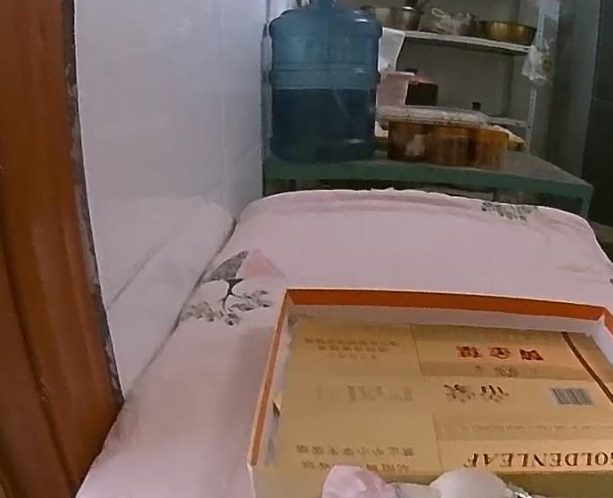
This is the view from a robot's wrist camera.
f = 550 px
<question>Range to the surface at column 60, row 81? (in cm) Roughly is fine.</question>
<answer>30 centimeters</answer>
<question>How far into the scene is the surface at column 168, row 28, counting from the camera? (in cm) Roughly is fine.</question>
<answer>51 centimeters</answer>
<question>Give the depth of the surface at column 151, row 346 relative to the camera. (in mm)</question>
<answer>459 millimeters</answer>
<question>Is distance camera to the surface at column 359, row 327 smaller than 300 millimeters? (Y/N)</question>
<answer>N</answer>
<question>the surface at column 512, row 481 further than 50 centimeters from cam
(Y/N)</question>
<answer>N</answer>
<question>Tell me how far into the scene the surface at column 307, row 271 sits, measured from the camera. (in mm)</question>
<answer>611 millimeters</answer>
